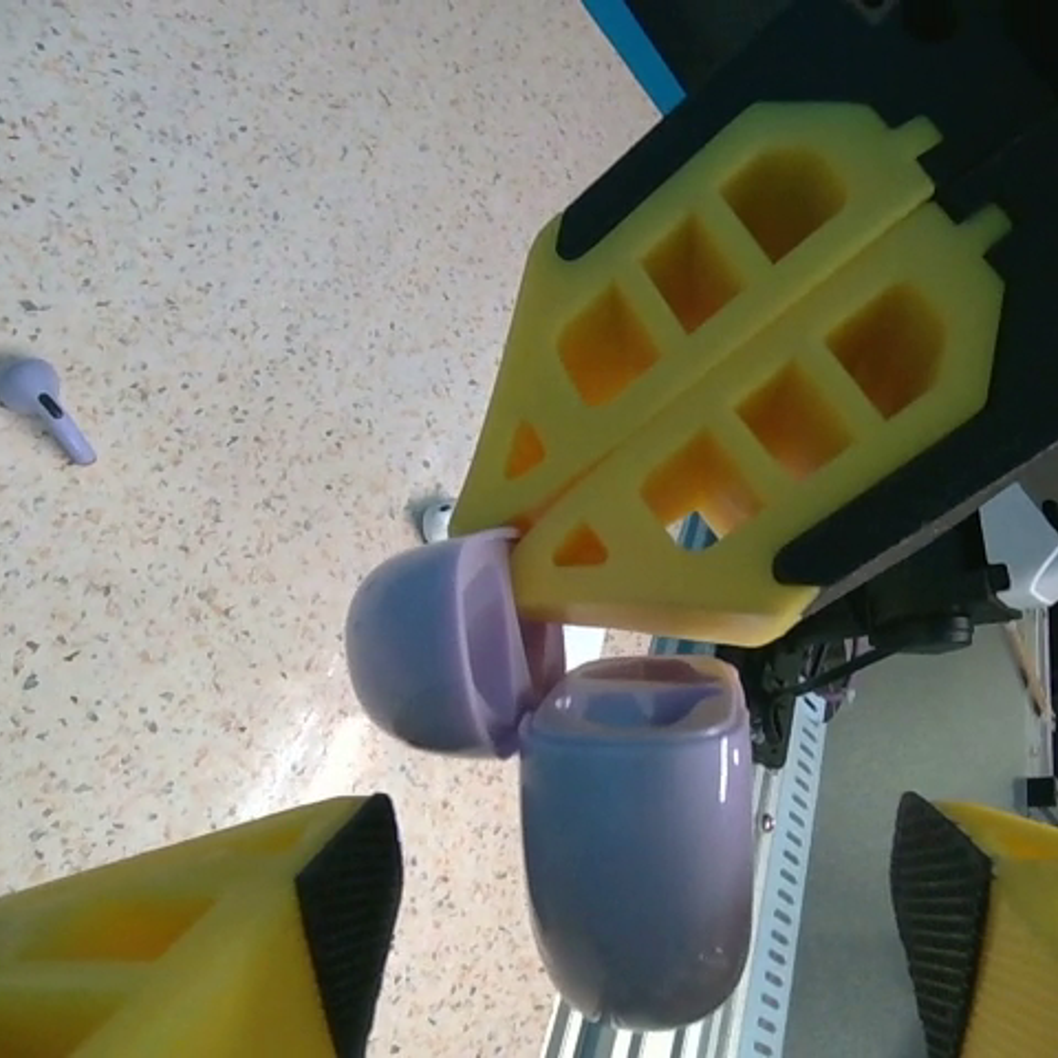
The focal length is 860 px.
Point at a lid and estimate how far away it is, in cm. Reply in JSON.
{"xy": [446, 662], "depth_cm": 7.2}
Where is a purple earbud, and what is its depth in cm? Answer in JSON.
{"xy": [29, 386], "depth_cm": 23.7}
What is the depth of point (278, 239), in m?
0.322
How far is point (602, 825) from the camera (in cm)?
6.8
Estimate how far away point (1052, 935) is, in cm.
6.4
